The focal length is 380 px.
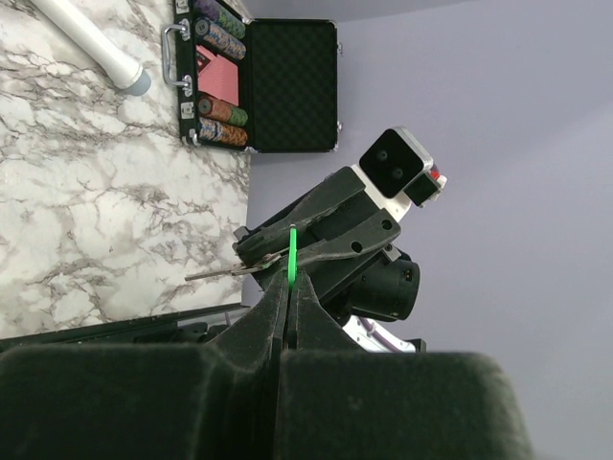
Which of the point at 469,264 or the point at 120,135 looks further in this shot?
the point at 469,264

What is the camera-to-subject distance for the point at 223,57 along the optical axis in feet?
2.55

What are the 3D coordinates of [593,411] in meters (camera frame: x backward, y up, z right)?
(-0.723, -0.344, 0.553)

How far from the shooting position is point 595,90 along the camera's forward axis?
76.8 cm

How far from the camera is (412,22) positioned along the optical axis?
0.90 metres

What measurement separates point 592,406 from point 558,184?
444 mm

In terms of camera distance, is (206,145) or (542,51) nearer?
(206,145)

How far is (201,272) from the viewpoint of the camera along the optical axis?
77.4cm

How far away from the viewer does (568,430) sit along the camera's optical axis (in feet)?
2.40

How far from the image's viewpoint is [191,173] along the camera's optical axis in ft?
2.40

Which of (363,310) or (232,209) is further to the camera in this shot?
(232,209)

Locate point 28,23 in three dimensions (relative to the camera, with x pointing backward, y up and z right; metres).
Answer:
(-0.434, 0.246, -0.328)

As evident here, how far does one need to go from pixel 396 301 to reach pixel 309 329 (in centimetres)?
25.5

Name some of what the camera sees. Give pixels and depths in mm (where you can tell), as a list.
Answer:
- key (220, 273)
- white cylinder (96, 44): 483 mm

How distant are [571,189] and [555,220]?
72 millimetres

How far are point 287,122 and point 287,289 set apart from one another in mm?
814

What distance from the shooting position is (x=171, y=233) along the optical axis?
0.68 meters

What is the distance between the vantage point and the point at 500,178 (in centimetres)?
81.2
